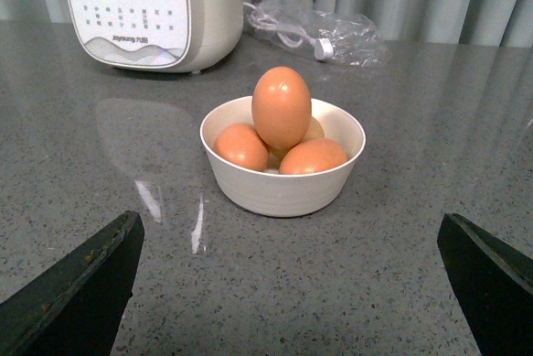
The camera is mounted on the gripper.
(1) how far do the fingers have to go forward to get to the egg seen at column 282, row 97
Solution: About 15.0 cm
(2) Range to the white bowl seen at column 275, row 195?
Solution: About 23.0 cm
